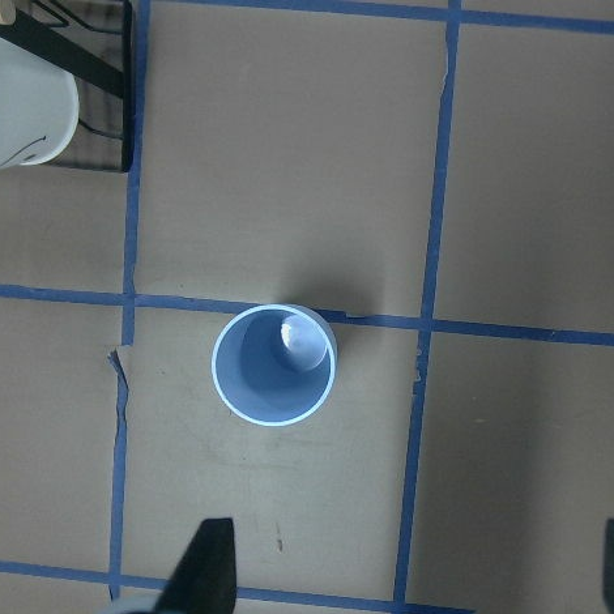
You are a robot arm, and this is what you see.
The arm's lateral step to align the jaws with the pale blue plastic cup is 8.8 centimetres to the left.
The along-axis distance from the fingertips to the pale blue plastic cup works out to 32.4 centimetres.
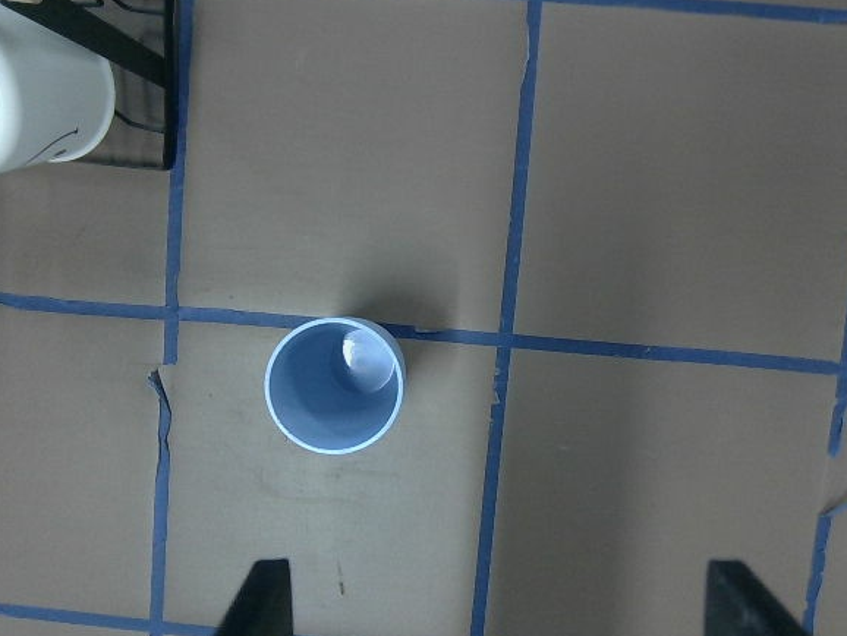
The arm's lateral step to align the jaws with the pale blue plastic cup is 9.0 centimetres to the left.
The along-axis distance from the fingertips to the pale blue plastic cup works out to 32.3 centimetres.
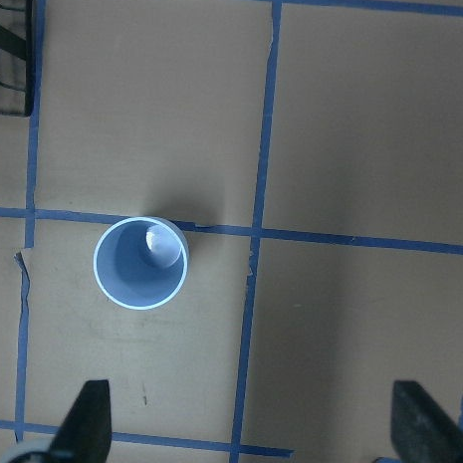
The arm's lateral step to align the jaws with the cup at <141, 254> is 8.8 centimetres to the left.
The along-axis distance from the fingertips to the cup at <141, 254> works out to 32.5 centimetres.
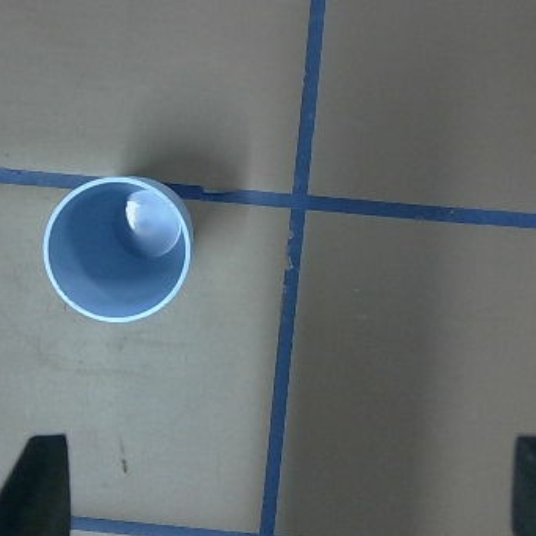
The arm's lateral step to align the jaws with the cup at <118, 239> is 8.9 centimetres to the left.
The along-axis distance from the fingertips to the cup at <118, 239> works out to 32.6 centimetres.
